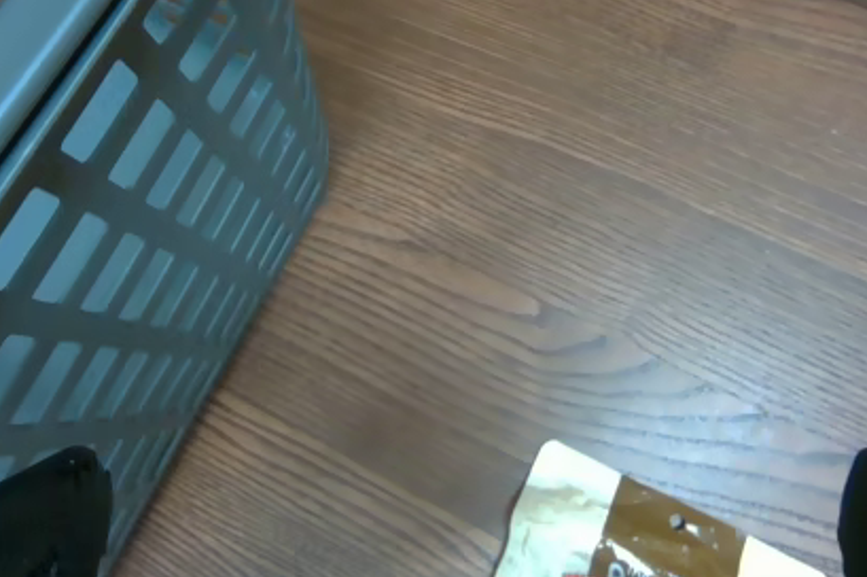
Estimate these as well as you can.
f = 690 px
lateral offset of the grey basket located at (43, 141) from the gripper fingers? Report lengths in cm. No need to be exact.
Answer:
10 centimetres to the left.
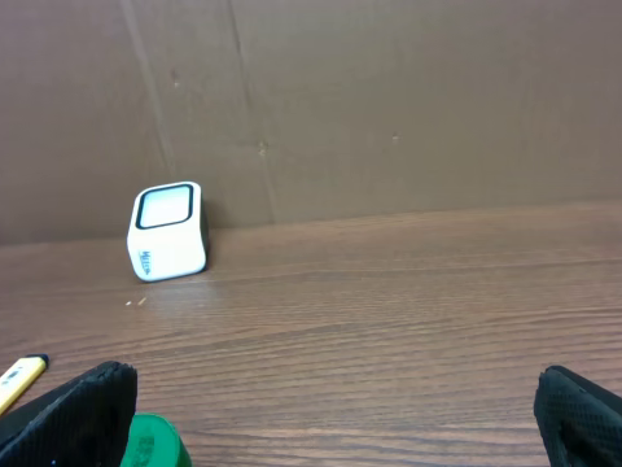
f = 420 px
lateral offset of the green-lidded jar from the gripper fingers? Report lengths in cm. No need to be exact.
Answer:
9 centimetres to the left.
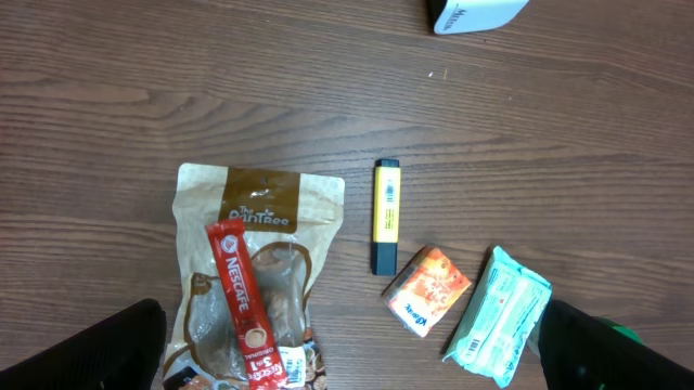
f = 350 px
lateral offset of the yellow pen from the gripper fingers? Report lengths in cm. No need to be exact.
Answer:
4 centimetres to the right.
